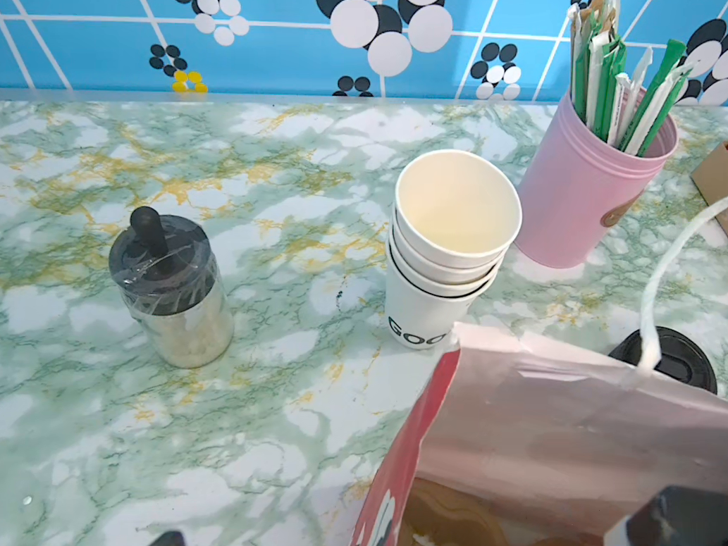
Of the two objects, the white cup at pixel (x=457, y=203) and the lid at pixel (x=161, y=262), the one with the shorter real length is the lid.
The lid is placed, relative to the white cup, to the left in this shot.
